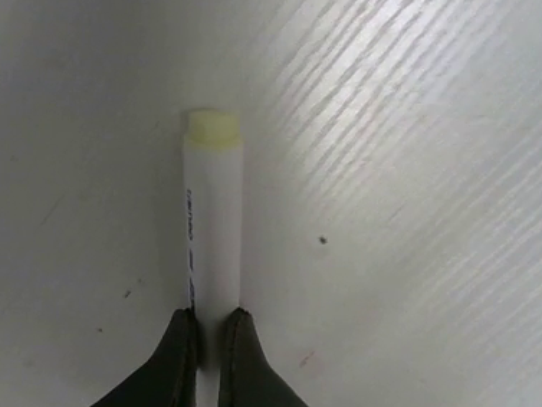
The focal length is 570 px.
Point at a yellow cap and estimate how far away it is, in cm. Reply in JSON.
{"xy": [213, 130], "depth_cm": 13.0}
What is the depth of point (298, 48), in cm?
12.5
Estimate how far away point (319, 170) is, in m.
0.137
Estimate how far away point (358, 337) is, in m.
0.156
